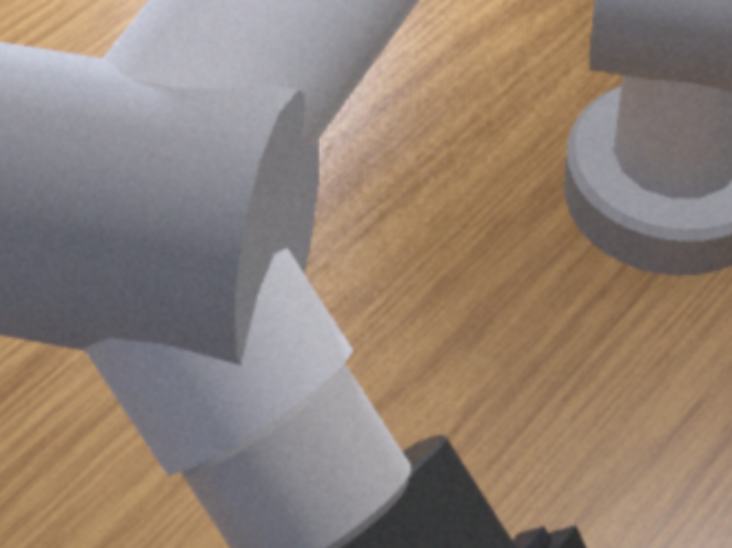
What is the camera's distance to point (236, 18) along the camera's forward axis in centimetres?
45.3

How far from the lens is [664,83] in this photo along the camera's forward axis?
28.41 inches

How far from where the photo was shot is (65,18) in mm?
921

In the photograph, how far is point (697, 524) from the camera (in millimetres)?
705

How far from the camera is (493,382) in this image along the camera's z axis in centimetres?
75.5

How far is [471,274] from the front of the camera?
2.612 feet

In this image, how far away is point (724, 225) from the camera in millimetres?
765
